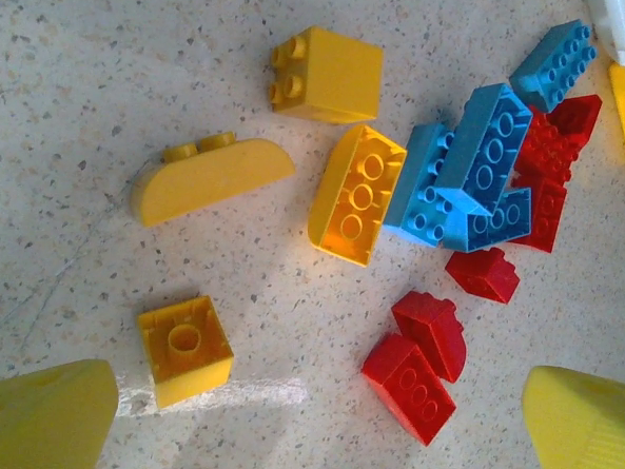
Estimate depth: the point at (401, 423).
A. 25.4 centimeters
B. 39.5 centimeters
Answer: A
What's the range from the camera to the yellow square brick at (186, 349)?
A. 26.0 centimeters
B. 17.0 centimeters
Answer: B
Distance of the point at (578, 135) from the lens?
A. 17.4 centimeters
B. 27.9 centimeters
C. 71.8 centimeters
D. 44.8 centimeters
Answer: B
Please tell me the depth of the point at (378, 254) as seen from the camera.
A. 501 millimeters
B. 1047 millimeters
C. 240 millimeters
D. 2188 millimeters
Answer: C
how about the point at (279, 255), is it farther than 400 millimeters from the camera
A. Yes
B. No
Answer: B
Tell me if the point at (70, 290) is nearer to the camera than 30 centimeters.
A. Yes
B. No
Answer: A
